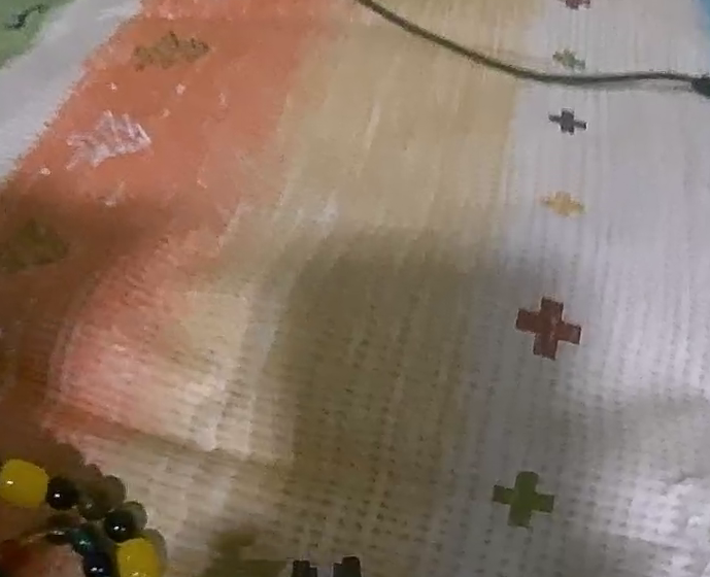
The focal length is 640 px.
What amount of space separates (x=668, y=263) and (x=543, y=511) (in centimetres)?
10.4

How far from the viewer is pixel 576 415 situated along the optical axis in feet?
0.558

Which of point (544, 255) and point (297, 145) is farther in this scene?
point (297, 145)

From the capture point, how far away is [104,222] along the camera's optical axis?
8.99 inches

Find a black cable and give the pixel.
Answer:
[529, 74]

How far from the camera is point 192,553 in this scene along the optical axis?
154 mm

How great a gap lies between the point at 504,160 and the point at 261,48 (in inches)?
5.21

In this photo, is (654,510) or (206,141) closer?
(654,510)

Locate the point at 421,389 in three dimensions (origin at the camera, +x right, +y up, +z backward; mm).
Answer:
(19, -28, -177)

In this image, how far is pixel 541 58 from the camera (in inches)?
11.09

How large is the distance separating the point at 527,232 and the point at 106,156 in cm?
17.1

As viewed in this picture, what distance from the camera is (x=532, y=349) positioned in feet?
0.601

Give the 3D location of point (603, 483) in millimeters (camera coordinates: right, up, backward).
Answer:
(68, -50, -156)

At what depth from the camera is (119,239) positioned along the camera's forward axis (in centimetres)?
22.2

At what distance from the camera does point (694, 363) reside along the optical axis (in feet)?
0.590

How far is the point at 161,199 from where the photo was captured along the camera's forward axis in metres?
0.234

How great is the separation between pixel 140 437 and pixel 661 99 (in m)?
0.261
